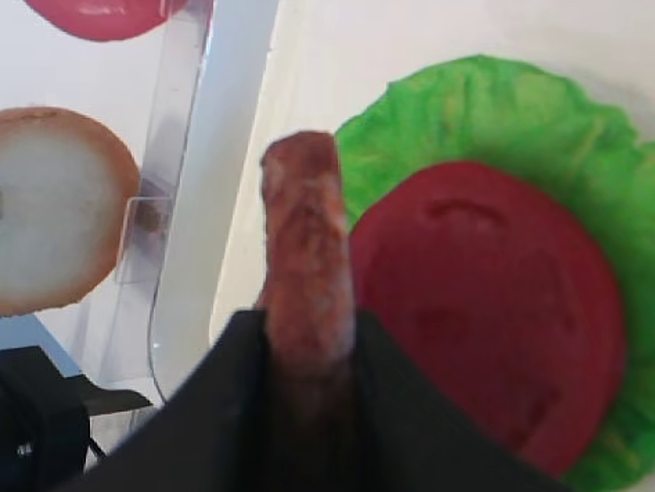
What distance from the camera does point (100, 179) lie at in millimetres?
297

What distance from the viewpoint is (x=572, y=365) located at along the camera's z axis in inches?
5.84

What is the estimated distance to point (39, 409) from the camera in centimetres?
41.5

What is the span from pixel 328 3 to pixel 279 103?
4.3 centimetres

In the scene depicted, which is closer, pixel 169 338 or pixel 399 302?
pixel 399 302

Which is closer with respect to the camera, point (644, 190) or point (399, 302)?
point (644, 190)

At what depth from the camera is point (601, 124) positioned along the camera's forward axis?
0.15 metres

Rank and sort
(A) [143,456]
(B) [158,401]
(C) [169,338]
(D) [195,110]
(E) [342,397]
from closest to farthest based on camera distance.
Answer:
(A) [143,456] → (E) [342,397] → (D) [195,110] → (C) [169,338] → (B) [158,401]

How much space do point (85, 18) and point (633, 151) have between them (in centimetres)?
20.5

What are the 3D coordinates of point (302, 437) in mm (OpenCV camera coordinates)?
(-4, 28, 101)

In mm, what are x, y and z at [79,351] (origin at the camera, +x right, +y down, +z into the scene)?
(-145, 62, 396)

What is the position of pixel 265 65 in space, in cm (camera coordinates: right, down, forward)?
(-2.5, -7.1, 26.3)

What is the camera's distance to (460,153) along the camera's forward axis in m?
0.18

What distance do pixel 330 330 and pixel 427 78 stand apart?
0.10 metres

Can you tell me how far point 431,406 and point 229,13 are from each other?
0.658 feet

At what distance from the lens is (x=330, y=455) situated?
102mm

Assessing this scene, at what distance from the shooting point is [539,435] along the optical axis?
0.506 feet

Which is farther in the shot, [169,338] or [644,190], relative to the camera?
[169,338]

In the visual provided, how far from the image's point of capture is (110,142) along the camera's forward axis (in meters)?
0.30

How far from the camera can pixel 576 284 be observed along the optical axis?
147 millimetres

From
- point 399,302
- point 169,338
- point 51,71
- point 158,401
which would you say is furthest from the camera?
point 51,71

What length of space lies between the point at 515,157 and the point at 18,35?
383 millimetres
